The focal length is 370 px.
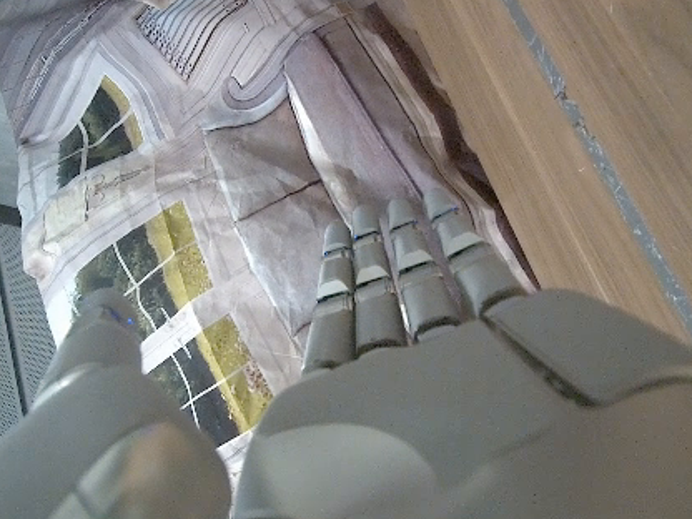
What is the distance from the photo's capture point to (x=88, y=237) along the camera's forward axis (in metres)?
0.601

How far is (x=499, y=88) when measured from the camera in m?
0.381

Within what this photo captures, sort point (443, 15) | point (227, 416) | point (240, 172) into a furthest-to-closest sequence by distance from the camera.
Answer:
point (240, 172) → point (227, 416) → point (443, 15)

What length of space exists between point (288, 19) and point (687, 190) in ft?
1.866

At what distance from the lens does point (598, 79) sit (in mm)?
233

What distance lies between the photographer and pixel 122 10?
68.5 centimetres

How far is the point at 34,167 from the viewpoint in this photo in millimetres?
747

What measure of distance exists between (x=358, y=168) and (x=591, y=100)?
363 mm

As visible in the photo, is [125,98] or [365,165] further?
[125,98]

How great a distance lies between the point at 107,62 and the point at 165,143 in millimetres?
197

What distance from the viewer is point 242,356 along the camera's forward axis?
1.748ft

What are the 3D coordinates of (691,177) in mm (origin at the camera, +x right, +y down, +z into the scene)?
(178, -39, 193)

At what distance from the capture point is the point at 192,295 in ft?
1.765

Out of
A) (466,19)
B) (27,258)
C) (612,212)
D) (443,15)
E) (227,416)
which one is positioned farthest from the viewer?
(27,258)

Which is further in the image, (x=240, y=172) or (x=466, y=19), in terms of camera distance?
(x=240, y=172)

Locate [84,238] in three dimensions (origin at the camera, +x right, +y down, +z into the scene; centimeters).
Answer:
(-42.3, -3.0, 60.2)

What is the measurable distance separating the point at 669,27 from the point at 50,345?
5.569ft

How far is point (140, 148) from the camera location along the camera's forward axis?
0.688 m

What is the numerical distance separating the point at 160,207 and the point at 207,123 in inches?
6.50

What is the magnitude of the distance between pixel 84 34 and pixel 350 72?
54.2 cm

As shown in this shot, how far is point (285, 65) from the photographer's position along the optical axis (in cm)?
59.6

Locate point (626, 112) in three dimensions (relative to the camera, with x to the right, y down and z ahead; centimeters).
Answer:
(16.5, -7.9, 22.0)

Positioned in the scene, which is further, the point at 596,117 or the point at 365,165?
the point at 365,165
